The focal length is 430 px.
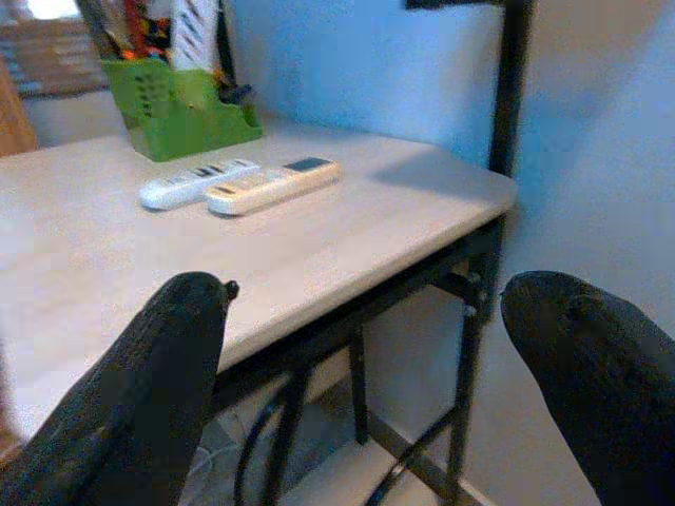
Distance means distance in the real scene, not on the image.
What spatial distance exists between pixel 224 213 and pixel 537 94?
32.9cm

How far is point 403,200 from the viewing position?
1.310 ft

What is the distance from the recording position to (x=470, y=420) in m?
0.70

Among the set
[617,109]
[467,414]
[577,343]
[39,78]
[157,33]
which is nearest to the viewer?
[577,343]

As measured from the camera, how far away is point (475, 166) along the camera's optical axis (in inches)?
18.46

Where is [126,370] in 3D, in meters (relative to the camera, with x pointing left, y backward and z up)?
(0.032, -0.064, -0.019)

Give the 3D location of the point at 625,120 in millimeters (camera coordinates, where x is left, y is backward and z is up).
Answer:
(-256, -374, 113)

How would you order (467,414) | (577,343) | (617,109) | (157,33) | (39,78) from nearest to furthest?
(577,343)
(617,109)
(157,33)
(467,414)
(39,78)

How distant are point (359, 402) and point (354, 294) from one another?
2.087 ft

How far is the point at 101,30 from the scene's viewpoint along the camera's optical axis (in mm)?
556

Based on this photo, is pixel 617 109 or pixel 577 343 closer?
pixel 577 343

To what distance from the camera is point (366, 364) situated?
35.57 inches

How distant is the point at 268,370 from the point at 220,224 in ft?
0.57

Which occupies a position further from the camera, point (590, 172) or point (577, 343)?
point (590, 172)

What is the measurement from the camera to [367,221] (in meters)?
0.36

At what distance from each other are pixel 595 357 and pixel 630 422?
10 mm

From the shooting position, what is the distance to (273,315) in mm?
258

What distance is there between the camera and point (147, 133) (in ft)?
1.84

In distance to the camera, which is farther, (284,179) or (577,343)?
(284,179)

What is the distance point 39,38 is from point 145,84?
688mm

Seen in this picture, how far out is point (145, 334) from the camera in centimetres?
7.2

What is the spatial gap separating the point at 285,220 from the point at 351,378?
0.54 metres

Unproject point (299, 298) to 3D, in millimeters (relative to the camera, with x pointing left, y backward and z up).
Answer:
(24, -271, -32)
